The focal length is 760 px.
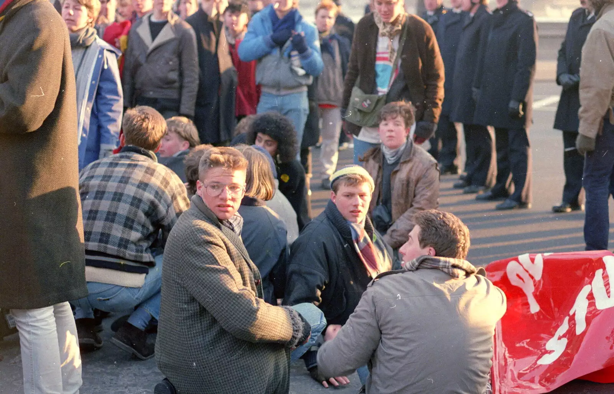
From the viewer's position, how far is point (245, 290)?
3.00 meters

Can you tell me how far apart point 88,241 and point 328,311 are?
132cm

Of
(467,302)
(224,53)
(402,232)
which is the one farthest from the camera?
(224,53)

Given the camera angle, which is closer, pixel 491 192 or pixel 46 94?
pixel 46 94

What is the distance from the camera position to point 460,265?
9.61 feet

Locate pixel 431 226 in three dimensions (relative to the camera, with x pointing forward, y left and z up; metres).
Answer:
(2.99, -0.49, -0.12)

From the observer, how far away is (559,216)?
23.9 feet

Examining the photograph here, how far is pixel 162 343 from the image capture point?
3139 millimetres

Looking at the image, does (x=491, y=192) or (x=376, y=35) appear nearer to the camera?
(x=376, y=35)

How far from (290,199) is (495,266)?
5.85 ft

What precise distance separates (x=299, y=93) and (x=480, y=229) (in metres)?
2.13

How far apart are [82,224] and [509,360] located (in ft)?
7.02

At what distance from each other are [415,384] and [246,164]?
1172 mm

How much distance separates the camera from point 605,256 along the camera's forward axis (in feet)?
12.6

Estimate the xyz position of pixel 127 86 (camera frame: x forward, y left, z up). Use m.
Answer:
(6.92, 1.64, 1.01)

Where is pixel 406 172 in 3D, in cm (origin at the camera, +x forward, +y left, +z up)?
(506, -67, 16)

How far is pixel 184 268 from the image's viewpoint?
9.80 ft

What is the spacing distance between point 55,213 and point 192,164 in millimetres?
1159

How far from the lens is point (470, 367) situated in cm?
288

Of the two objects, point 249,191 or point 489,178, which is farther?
point 489,178

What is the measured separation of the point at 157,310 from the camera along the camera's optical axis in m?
4.17

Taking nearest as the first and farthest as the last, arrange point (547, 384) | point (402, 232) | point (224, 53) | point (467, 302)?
point (467, 302)
point (547, 384)
point (402, 232)
point (224, 53)

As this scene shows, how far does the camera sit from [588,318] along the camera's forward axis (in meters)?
3.72
